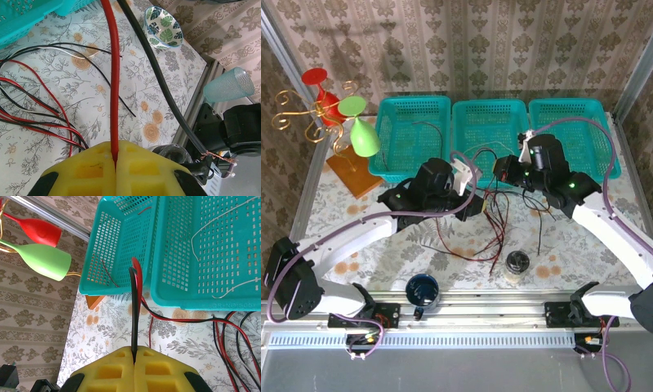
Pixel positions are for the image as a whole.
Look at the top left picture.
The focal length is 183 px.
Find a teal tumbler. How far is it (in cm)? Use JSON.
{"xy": [228, 86], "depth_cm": 45.1}
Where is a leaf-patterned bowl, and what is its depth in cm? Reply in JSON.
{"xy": [162, 27], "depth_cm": 49.9}
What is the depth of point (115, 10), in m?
0.473
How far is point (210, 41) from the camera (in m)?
0.596
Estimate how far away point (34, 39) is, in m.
0.333
